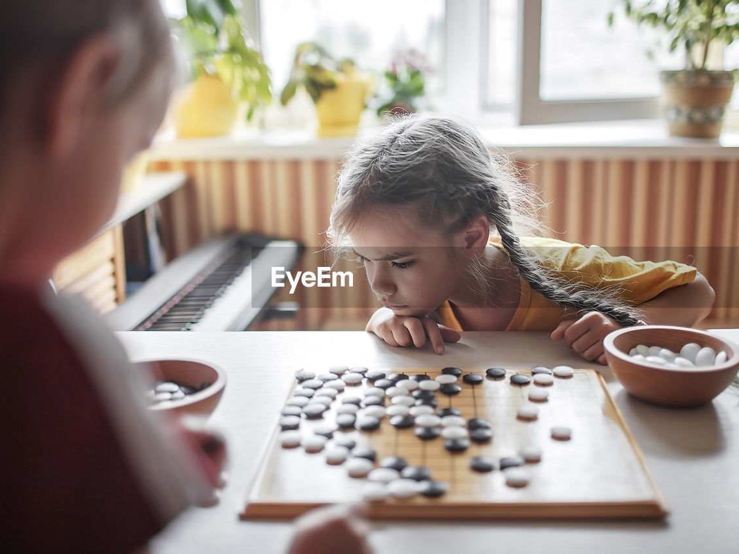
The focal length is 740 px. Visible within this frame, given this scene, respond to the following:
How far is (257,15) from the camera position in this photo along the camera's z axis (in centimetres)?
264

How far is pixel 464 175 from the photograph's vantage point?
1.23 meters

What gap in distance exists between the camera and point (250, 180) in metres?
2.52

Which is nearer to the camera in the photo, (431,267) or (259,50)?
(431,267)

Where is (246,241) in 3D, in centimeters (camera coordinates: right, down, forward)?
(-41, -12, 247)

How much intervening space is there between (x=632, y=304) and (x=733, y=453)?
52 cm

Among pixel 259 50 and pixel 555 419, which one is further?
pixel 259 50

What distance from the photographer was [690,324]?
121cm

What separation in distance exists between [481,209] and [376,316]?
0.27m

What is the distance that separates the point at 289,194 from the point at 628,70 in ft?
3.96

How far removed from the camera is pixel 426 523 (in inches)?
24.1

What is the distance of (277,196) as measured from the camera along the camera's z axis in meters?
2.52

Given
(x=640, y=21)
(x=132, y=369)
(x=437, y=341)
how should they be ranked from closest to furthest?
1. (x=132, y=369)
2. (x=437, y=341)
3. (x=640, y=21)

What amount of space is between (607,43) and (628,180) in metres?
0.47

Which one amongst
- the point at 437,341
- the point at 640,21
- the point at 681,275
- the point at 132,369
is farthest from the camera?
the point at 640,21

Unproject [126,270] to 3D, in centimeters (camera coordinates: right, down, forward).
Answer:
(-78, -2, 237)

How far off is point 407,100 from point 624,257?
4.28ft

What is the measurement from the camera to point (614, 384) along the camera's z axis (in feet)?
2.93

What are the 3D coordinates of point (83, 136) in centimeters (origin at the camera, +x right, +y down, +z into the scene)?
(-18, -9, 46)

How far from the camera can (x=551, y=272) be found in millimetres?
1298

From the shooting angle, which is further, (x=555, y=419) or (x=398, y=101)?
(x=398, y=101)

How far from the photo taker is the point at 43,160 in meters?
0.44

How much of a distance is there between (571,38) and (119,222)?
1.51m
